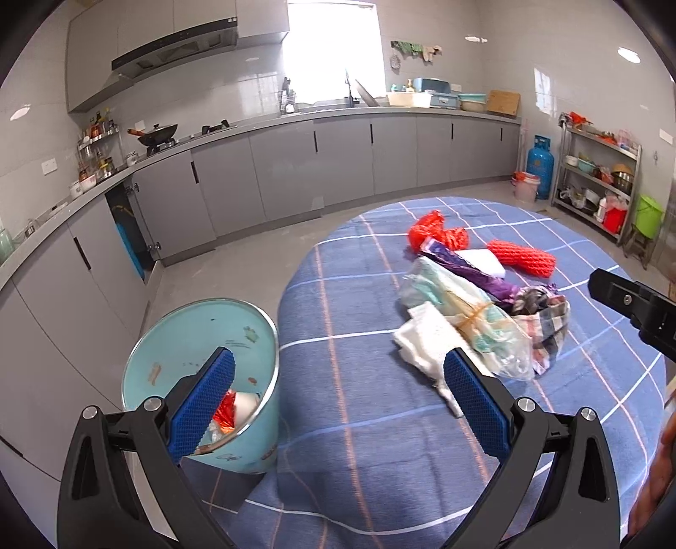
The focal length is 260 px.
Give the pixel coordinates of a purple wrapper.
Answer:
(473, 277)

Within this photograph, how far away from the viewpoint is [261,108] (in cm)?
174.6

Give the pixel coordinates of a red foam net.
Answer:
(522,256)

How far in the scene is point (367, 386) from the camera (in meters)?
0.202

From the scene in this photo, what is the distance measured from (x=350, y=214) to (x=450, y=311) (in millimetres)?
1765

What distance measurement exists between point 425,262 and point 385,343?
8.8 centimetres

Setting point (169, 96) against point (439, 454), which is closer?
point (439, 454)

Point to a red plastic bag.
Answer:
(435, 232)

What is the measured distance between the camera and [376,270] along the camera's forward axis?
334 mm

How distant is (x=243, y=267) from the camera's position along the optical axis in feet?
4.905

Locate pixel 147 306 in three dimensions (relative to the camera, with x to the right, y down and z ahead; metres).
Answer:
(-1.070, 0.165, 1.168)

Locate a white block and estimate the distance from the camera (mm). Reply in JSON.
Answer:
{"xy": [480, 256], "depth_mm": 301}

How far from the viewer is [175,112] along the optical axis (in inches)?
57.25

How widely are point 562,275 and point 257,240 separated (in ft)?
5.664

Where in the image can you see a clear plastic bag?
[469,321]

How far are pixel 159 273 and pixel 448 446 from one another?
1.876 m

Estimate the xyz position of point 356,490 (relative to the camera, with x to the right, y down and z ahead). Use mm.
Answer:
(12, 147, 134)

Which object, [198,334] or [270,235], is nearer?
[198,334]

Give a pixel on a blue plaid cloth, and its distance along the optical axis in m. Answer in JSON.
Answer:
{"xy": [359, 422], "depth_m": 0.175}

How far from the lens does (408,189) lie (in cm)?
207.5

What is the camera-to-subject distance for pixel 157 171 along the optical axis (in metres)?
1.241

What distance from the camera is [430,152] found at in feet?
6.374
